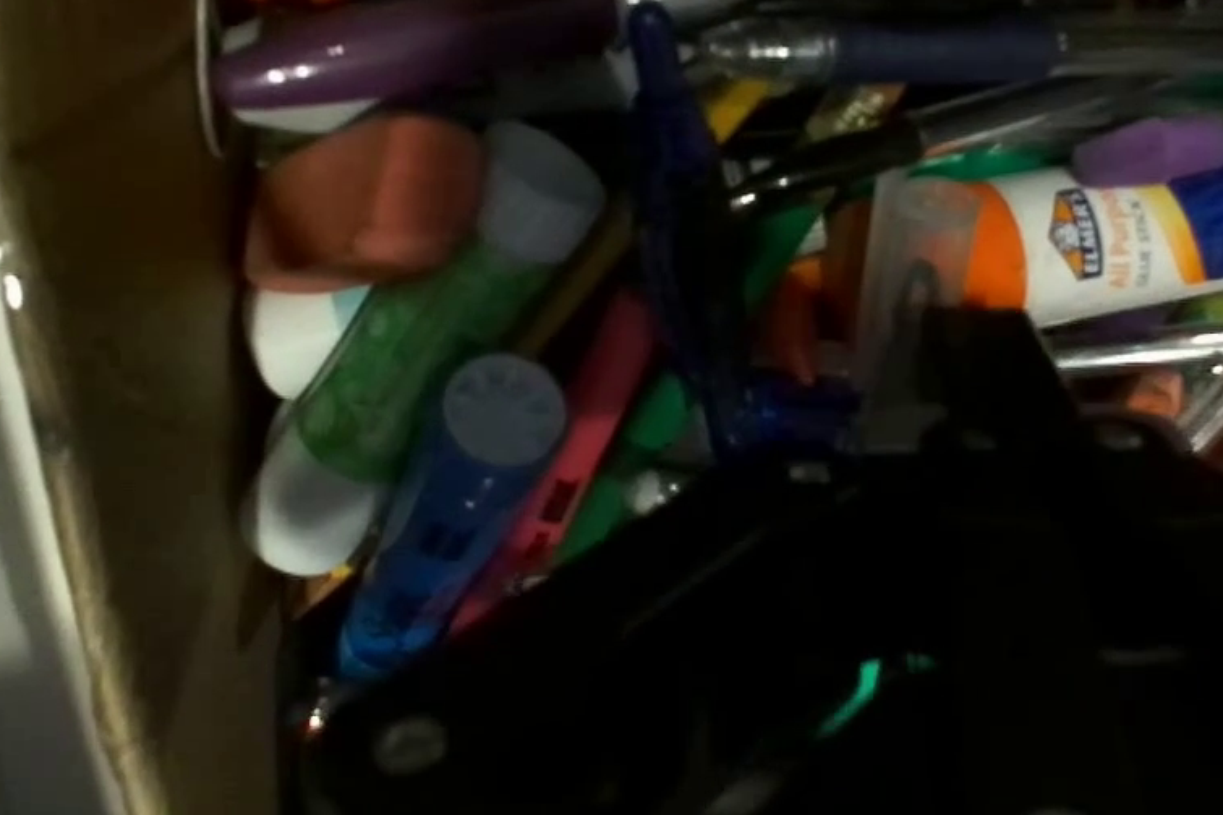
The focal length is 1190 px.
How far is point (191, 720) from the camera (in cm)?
15.3
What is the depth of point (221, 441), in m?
0.172
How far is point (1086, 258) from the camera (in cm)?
19.3
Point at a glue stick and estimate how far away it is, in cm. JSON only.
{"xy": [1084, 251], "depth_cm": 19.2}
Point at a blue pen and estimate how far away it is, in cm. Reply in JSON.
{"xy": [493, 435], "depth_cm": 15.1}
